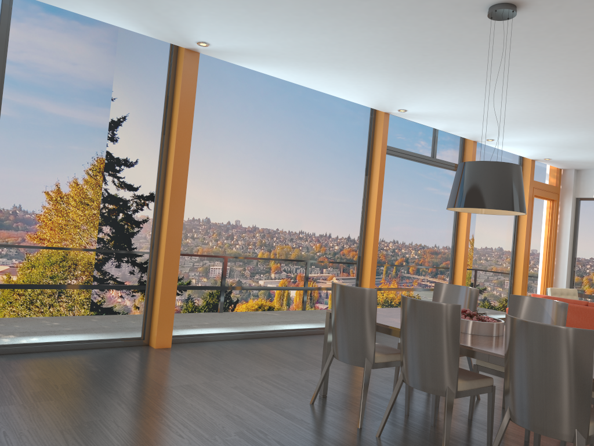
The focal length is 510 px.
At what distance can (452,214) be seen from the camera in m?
8.71

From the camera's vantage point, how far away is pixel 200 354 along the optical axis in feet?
17.2

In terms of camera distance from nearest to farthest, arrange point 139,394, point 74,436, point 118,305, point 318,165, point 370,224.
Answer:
point 74,436, point 139,394, point 118,305, point 318,165, point 370,224

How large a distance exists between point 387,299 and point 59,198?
15.9 feet

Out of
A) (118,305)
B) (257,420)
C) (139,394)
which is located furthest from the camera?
(118,305)

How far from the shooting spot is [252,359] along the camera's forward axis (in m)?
5.24

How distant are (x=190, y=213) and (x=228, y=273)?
87cm

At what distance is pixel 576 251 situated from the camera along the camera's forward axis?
415 inches

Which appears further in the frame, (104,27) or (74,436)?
(104,27)

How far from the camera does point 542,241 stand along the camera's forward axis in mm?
10458

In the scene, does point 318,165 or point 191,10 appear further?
point 318,165

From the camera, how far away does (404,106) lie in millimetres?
6921

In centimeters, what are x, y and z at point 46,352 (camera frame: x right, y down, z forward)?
(-233, 125, 478)

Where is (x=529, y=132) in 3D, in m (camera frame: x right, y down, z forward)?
(3.48, -1.29, 7.71)

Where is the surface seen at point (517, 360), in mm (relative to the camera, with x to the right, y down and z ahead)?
(1183, 764, 2764)

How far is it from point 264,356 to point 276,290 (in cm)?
121

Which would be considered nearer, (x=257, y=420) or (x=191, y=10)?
(x=257, y=420)

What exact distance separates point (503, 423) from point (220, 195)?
3.95 m

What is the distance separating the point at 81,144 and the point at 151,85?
0.97 m

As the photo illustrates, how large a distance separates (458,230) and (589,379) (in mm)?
6349

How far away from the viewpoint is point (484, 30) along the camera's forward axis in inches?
170

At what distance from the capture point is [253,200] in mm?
6224

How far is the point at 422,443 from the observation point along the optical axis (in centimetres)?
341
